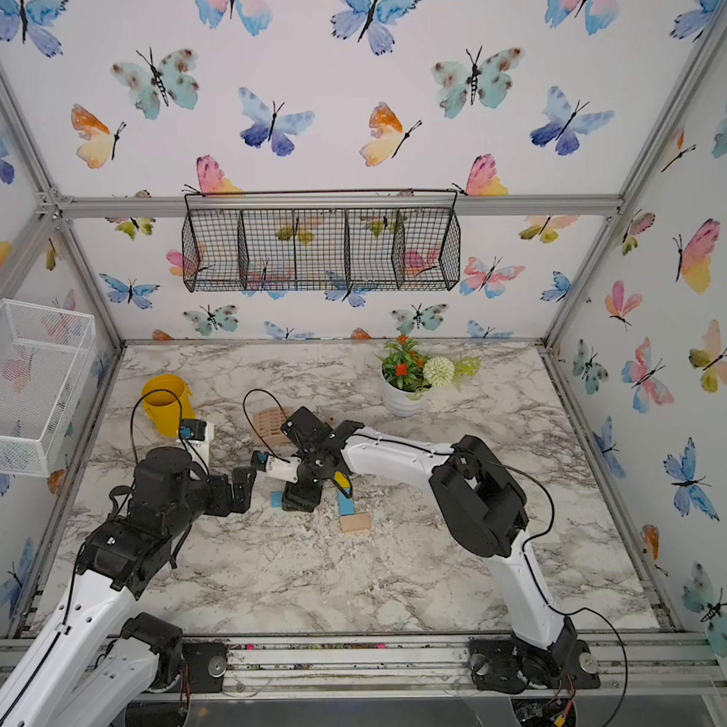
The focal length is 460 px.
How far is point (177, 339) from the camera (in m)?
1.28
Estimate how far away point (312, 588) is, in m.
0.84
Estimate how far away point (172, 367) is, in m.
1.18
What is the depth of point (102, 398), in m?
1.18
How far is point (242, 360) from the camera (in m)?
1.20
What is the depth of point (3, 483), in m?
0.84
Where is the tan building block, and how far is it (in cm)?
(354, 521), 90.8 cm
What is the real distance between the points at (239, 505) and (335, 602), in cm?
29.5
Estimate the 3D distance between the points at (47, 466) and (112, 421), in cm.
42.6
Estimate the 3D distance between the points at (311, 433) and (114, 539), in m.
0.36
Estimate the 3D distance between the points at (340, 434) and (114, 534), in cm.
35.5
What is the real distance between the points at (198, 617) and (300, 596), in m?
0.18
